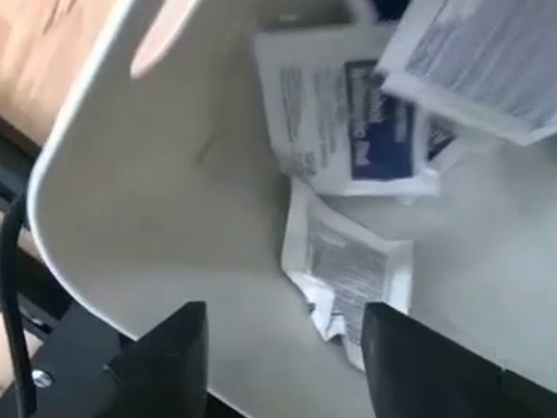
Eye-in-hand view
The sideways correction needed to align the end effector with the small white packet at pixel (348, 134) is 2 centimeters right.
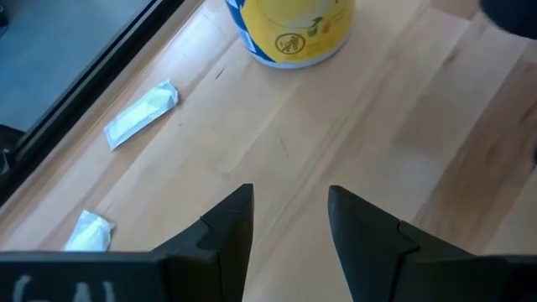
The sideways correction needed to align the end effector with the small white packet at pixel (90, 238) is 17 centimeters left.
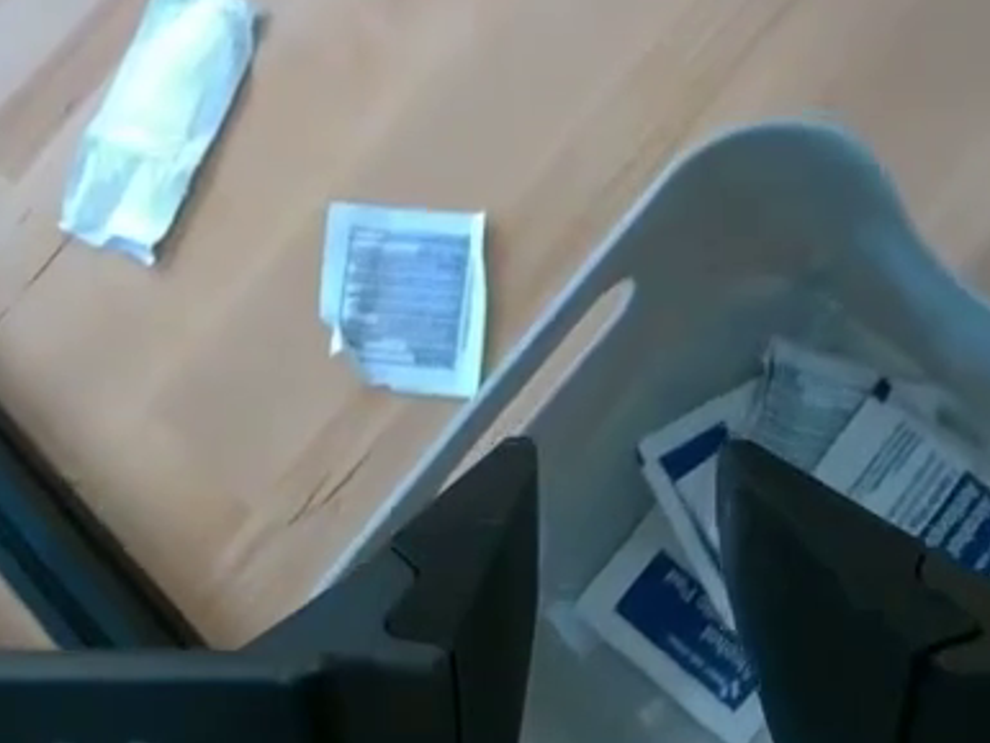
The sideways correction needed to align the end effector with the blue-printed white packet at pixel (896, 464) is 7 centimeters right.
